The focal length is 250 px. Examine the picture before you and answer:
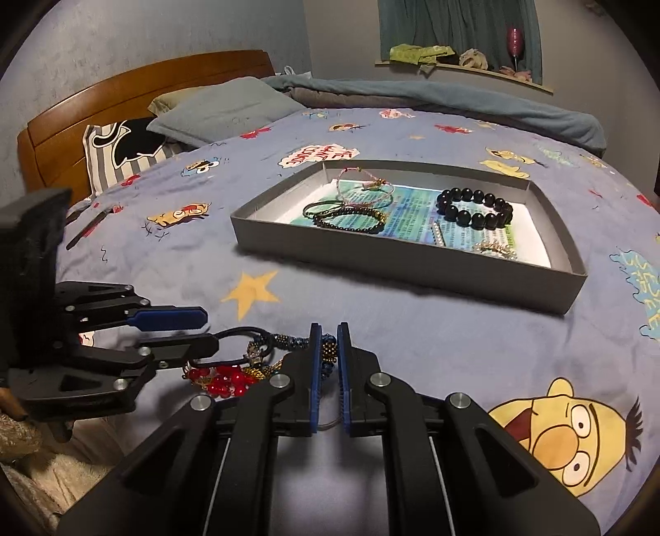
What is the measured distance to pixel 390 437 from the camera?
5.7 centimetres

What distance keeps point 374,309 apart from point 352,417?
10.0cm

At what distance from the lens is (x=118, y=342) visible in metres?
0.173

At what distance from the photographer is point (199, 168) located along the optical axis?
1.778 feet

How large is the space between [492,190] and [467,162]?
0.526ft

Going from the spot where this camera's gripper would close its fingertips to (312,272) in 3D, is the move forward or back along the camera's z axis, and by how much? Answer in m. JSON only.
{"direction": "forward", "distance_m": 0.069}

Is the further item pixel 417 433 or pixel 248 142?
pixel 248 142

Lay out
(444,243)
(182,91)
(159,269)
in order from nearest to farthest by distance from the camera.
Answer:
(444,243) < (159,269) < (182,91)

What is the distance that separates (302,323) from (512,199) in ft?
0.939

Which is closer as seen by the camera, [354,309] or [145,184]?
[354,309]

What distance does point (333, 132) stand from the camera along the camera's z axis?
0.650 meters

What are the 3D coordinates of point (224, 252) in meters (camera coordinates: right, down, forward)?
(-0.103, -0.018, 0.242)

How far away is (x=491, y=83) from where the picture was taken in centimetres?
133.9

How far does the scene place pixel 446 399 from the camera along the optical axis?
6.8 centimetres

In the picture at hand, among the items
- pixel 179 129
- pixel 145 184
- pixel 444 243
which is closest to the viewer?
pixel 444 243

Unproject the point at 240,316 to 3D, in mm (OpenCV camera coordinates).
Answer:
(-65, 35, 182)

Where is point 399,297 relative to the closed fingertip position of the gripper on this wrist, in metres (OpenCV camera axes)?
(0.048, -0.019, 0.034)

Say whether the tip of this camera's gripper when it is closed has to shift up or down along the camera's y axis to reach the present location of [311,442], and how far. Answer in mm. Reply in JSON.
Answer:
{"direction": "down", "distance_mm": 55}

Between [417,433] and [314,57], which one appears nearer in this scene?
[417,433]

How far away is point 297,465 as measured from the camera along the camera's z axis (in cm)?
10.3

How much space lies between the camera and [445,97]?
85.6 centimetres

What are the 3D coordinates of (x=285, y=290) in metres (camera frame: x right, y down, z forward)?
(-0.031, 0.015, 0.190)

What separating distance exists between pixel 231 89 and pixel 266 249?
1.164 m

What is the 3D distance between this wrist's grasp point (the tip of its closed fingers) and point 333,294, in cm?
5.3

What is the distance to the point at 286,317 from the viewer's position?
0.172 m

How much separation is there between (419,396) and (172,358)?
0.421 ft

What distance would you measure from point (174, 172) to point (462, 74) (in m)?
2.252
